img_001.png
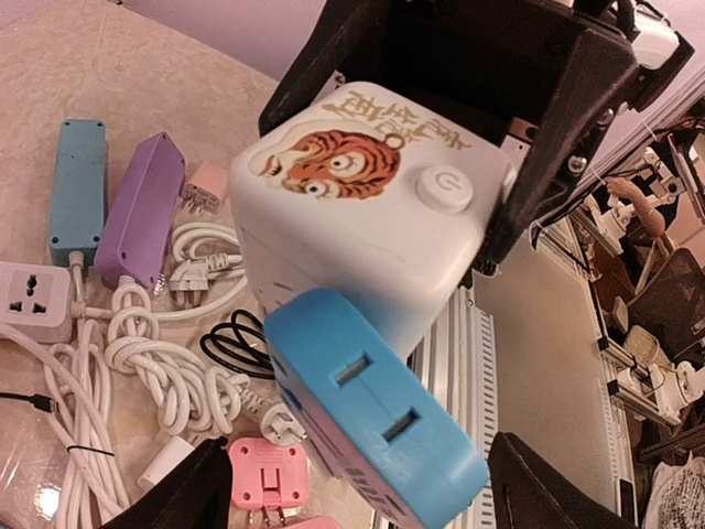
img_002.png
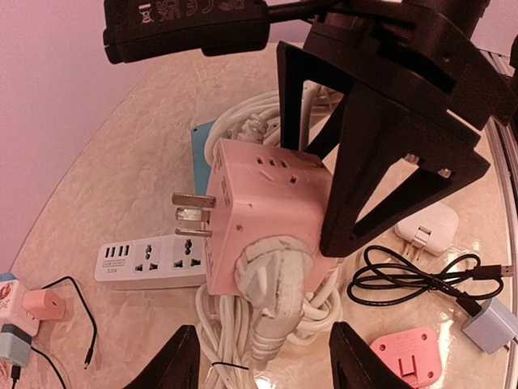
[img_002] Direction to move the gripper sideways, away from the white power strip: right.
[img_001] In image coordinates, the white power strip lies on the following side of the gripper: left.
